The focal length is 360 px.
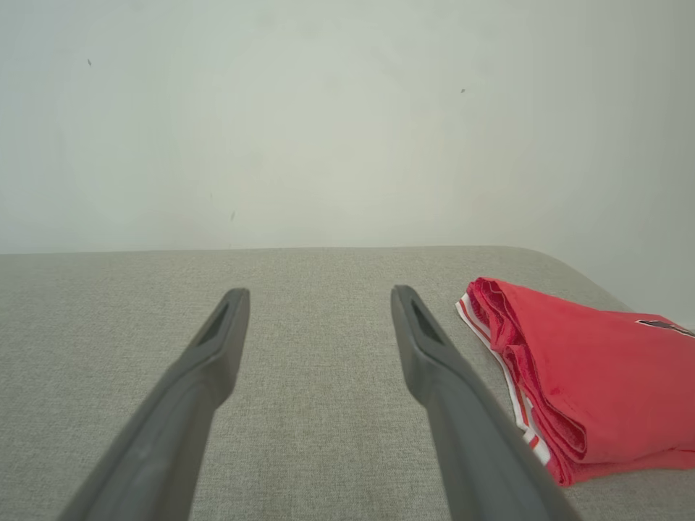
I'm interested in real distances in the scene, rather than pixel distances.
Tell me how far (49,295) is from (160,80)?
14.56 inches

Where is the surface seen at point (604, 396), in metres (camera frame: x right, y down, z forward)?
(0.157, 0.083, 0.213)

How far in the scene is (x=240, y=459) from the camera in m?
0.197

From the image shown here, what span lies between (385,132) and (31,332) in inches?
20.85

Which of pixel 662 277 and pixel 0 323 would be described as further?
pixel 662 277

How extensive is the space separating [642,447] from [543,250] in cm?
55.6

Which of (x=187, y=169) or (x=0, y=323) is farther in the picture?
(x=187, y=169)

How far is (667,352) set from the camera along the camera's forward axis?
0.249 meters

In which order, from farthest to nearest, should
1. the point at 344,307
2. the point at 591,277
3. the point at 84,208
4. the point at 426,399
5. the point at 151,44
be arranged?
the point at 591,277, the point at 84,208, the point at 151,44, the point at 344,307, the point at 426,399

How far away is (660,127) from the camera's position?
617 millimetres

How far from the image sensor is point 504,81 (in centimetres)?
57.8

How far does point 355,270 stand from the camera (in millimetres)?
418

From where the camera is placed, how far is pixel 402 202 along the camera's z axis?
640mm

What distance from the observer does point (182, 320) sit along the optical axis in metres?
0.307

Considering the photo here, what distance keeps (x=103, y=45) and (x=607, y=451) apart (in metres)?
0.736

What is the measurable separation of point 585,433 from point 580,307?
132 mm

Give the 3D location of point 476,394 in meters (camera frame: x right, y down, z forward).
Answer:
(0.027, 0.028, 0.072)

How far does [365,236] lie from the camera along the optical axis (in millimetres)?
660

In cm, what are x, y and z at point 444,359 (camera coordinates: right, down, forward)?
(2.3, 2.3, 8.2)

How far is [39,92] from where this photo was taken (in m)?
0.534

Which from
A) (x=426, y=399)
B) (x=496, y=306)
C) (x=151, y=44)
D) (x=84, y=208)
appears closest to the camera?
(x=426, y=399)

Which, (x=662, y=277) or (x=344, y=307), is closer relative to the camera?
(x=344, y=307)

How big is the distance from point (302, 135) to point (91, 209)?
392 millimetres
